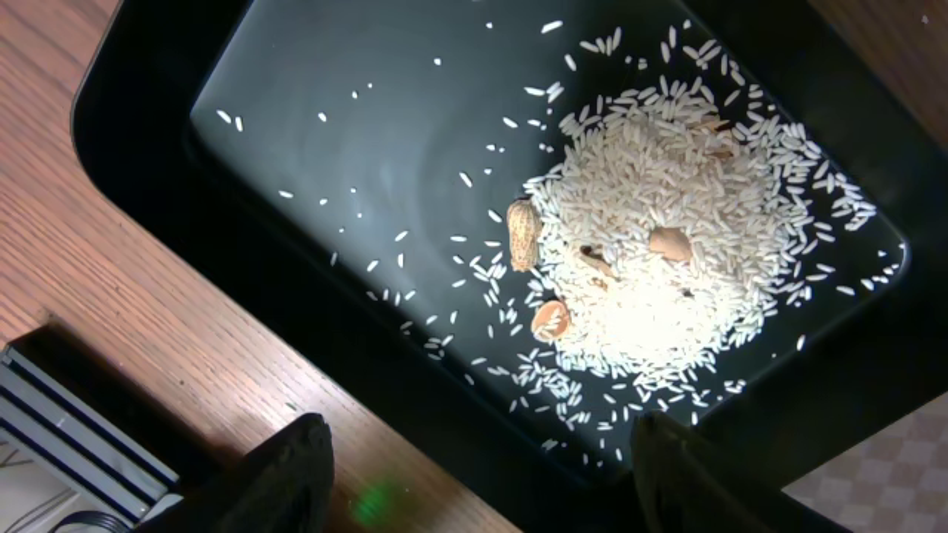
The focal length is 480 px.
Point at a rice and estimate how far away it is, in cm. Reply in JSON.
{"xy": [630, 185], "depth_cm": 17.3}
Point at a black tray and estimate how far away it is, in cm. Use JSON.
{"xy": [298, 119], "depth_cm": 18.8}
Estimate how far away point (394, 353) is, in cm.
20.9
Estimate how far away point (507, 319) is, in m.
0.20
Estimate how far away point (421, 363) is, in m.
0.21
